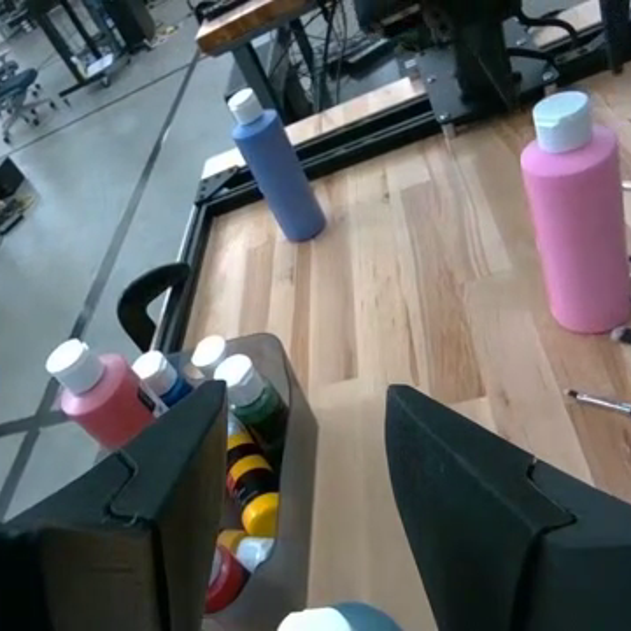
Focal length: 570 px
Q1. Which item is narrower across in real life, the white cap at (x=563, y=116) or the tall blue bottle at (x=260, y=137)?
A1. The white cap

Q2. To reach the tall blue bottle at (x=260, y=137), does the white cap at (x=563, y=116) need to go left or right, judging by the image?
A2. Left

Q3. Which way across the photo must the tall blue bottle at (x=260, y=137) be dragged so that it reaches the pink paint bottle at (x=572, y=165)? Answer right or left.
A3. Right

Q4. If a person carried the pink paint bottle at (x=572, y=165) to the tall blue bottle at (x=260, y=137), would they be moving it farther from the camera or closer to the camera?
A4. Farther

